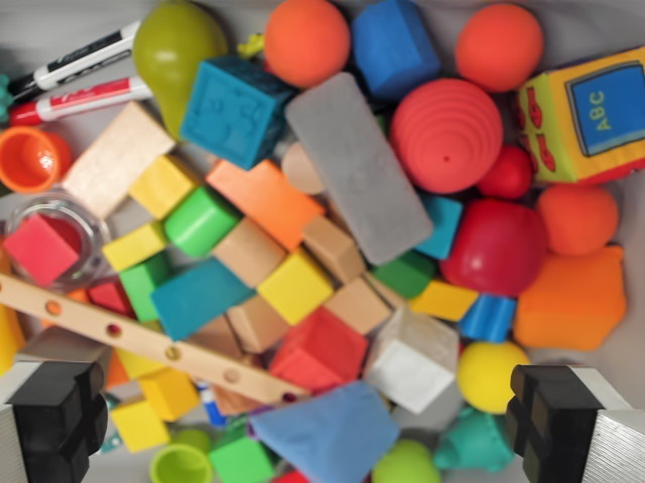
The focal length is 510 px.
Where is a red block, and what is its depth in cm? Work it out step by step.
Location: (318, 357)
Opposite edges: (304, 387), (341, 321)
Apparent size = sqrt((341 - 304)**2 + (387 - 321)**2) = 76 px
Physical size ~ 6.2 cm
Distance from the camera = focal length * physical size / apparent size = 510 * 6.2 / 76 = 41.6 cm
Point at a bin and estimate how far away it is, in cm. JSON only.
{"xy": [38, 29], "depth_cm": 40.0}
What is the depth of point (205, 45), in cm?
35.8
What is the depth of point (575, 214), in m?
0.400
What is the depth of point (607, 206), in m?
0.400
